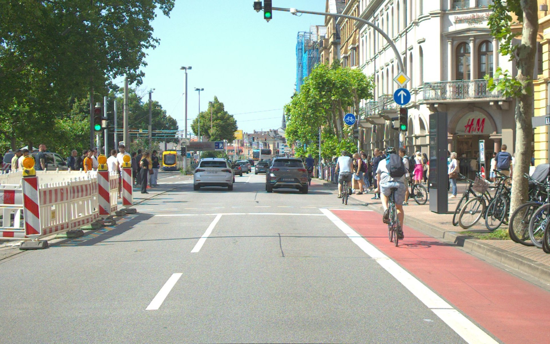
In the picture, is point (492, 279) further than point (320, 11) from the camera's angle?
No

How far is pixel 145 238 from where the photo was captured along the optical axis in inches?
735

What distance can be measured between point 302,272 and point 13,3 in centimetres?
3211

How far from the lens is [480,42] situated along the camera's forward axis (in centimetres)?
5200

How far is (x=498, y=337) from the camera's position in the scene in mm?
8448

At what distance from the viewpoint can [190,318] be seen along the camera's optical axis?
9227 millimetres

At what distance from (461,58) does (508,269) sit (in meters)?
40.2

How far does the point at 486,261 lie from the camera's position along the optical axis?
14.7m

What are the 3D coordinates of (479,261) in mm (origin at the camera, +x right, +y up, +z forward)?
(3099, -1387, 14751)

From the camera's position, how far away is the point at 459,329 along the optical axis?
8715 millimetres

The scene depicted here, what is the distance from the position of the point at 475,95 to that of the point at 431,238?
110 feet

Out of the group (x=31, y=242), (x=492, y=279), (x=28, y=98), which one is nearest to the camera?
(x=492, y=279)

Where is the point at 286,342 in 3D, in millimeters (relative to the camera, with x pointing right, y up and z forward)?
(106, -1391, 7891)

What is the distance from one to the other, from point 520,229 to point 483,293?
22.7 ft

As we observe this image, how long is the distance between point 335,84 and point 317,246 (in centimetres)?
4243

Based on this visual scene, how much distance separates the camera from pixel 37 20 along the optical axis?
42270mm

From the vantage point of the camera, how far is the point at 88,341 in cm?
811

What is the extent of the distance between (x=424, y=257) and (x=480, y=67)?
3837 cm

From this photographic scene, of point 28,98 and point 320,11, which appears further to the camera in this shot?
point 28,98

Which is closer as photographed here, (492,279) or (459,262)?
(492,279)

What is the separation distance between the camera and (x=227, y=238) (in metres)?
17.9

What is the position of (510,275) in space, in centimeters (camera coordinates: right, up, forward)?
(316, -141, 1303)

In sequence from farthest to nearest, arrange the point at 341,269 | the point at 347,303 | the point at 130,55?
the point at 130,55, the point at 341,269, the point at 347,303
